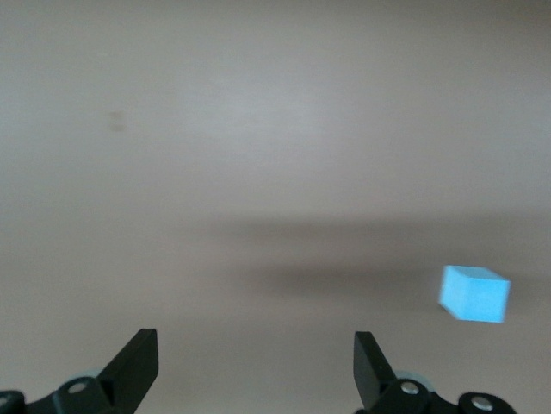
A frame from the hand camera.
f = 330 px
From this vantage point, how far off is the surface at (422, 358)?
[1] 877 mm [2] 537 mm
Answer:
[2]
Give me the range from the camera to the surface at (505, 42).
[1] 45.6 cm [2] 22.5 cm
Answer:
[1]
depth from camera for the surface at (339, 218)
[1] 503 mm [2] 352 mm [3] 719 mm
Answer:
[1]
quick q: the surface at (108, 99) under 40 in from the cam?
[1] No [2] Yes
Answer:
[2]
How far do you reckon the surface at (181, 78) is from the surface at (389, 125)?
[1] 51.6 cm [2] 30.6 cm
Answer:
[2]
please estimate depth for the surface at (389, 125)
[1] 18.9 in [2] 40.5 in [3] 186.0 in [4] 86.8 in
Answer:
[1]
